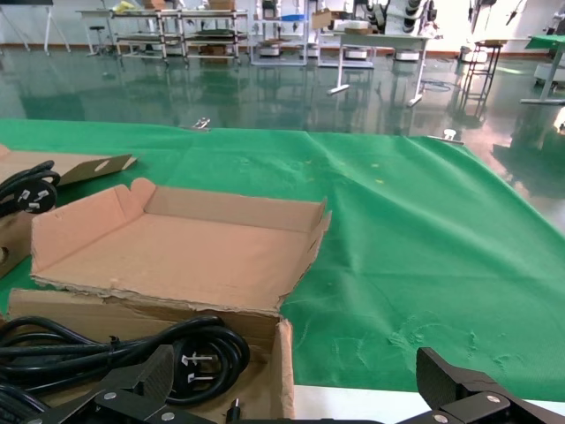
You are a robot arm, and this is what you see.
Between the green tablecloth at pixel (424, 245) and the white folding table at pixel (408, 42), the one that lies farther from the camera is the white folding table.
